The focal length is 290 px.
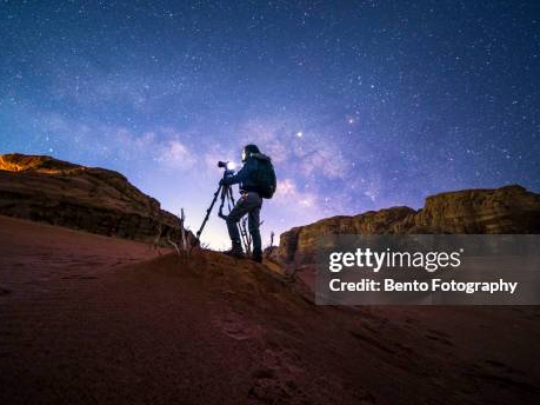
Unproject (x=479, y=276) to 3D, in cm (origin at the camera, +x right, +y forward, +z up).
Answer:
(871, 1274, -310)

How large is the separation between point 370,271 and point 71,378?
1174 cm

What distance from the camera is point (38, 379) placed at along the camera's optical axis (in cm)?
120

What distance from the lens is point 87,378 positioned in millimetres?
1287

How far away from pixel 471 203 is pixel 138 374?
191ft

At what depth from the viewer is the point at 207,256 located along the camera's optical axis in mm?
3601

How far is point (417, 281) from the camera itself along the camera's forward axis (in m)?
10.1

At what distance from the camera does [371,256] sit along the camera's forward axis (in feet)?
45.7

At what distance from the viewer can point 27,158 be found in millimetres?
26826

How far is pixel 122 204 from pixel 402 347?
2119cm

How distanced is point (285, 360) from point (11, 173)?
2143 centimetres

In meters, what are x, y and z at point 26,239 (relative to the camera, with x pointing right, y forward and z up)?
(-6.23, 6.94, -0.96)

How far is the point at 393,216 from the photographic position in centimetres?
7164

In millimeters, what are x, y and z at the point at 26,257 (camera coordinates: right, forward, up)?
(-4056, 4515, -917)

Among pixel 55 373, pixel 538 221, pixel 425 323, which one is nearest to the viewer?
pixel 55 373

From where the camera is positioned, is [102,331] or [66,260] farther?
[66,260]

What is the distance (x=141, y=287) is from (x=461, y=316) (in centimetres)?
796

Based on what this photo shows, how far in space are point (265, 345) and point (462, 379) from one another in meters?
2.49

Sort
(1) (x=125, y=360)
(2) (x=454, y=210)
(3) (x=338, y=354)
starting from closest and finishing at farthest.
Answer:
(1) (x=125, y=360) → (3) (x=338, y=354) → (2) (x=454, y=210)

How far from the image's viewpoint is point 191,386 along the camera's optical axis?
1.42 metres

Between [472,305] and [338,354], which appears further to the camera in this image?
[472,305]

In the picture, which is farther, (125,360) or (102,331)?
(102,331)

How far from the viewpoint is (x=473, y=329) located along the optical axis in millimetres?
6392
